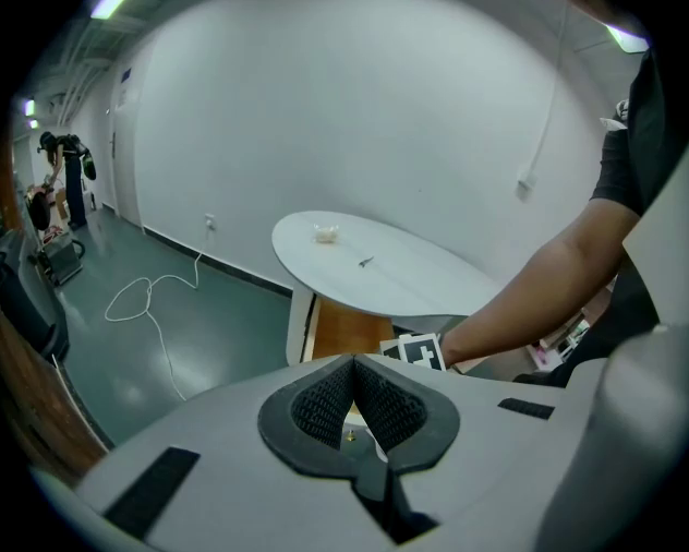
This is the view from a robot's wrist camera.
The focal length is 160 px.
Looking at this photo, what's the depth of the spot at pixel (437, 246) in inches? 33.6 inches.
Is the distance from the camera to the spot at pixel (410, 348) smaller than the distance from the camera to the spot at pixel (391, 297)? Return a boolean. True
What's the distance to the spot at pixel (230, 271) from the camera position in inches? 46.8 inches.
Please determine whether the spot at pixel (467, 334) is closer to the camera than the spot at pixel (390, 316). Return a boolean. True
Work out how far the spot at pixel (241, 372) is from the camera's viewpoint. [inches] 29.0 inches.
